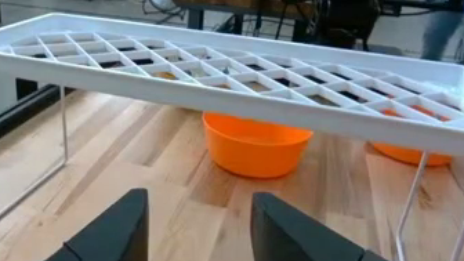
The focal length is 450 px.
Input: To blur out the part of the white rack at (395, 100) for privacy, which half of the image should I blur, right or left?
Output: Right.
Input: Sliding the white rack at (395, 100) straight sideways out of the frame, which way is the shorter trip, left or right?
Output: Right.
